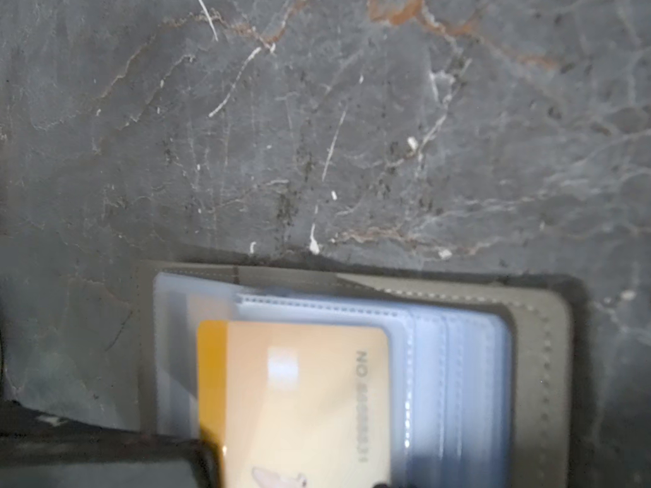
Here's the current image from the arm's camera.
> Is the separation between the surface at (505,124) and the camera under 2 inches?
No
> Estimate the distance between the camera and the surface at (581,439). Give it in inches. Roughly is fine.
3 inches
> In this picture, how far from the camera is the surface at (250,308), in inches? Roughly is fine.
5 inches
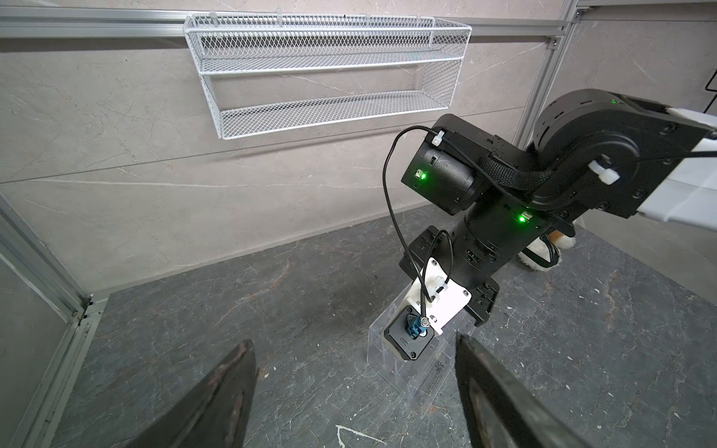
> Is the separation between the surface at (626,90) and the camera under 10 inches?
No
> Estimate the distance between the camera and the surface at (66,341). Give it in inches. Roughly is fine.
18 inches
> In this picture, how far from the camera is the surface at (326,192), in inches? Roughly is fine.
25 inches
